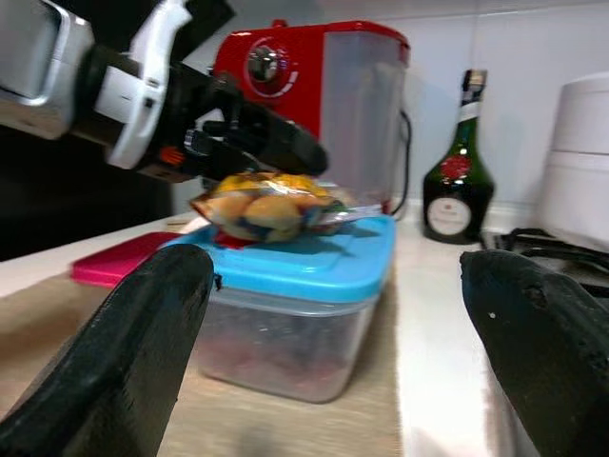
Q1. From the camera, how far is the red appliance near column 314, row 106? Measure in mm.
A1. I'd estimate 479 mm.

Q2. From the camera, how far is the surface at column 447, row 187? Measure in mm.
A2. I'd estimate 525 mm.

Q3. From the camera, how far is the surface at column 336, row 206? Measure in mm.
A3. I'd estimate 230 mm.

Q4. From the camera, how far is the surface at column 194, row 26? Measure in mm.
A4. I'd estimate 212 mm.

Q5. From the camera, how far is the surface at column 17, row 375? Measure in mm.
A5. I'd estimate 228 mm.

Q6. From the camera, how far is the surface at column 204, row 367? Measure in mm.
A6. I'd estimate 219 mm.

